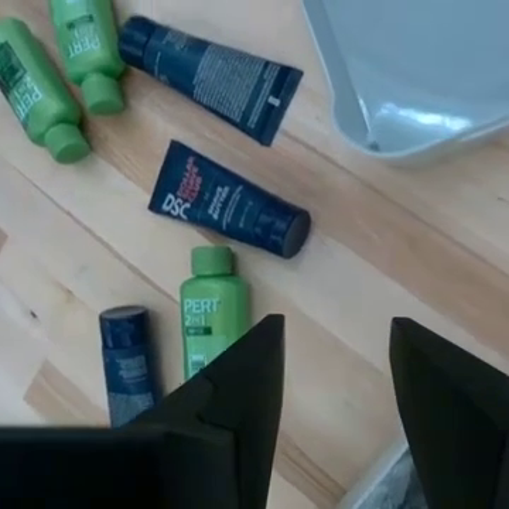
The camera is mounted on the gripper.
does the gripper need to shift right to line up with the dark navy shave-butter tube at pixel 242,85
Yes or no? no
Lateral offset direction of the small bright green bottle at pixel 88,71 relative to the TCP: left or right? Should be left.
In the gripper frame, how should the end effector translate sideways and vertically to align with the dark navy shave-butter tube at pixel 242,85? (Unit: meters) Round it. The gripper should go 0.04 m to the left and 0.06 m up.
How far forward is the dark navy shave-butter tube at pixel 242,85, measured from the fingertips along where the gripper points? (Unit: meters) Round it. Something like 0.18 m.
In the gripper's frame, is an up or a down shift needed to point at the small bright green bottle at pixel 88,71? To aim directly at the small bright green bottle at pixel 88,71, the end effector must shift, in its own frame, up.
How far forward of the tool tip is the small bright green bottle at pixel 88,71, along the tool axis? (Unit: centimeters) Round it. About 20 cm along the axis.
